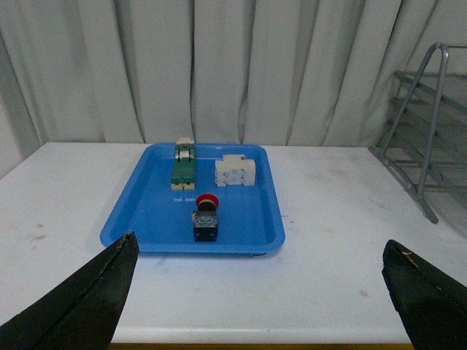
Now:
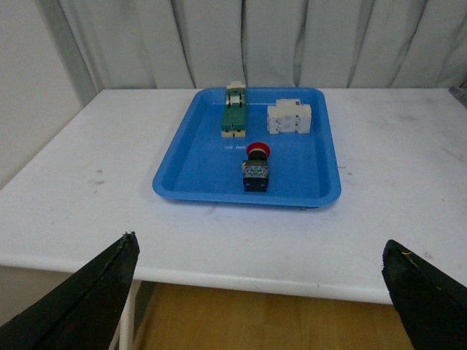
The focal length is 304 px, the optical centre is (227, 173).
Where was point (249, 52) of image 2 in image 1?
[197, 111]
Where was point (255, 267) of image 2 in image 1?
[207, 317]
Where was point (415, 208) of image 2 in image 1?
[350, 251]
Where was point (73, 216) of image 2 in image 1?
[6, 275]
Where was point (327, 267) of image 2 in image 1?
[276, 311]
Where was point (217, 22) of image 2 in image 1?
[167, 84]
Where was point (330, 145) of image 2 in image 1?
[274, 195]
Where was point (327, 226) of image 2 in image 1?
[274, 271]
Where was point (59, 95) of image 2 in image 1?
out of view
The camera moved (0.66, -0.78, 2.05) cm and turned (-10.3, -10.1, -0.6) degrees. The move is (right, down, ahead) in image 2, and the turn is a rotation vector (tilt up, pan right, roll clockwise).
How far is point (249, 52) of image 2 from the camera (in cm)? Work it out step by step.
Match in image 1: (197, 111)
Lens distortion: small
With the camera's turn undone = (197, 111) rotated by (10.3, 10.1, 0.6) degrees = (252, 51)
Disparity in x = 252 - 249 = 3 px, too small to triangulate
Depth by eye ≈ 64.4 cm
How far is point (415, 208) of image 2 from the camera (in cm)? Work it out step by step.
Match in image 1: (350, 251)
Lens distortion: small
With the camera's turn undone = (350, 251) rotated by (10.3, 10.1, 0.6) degrees = (412, 201)
Disparity in y = 201 - 208 = -7 px, too small to triangulate
Depth by eye ≈ 41.6 cm
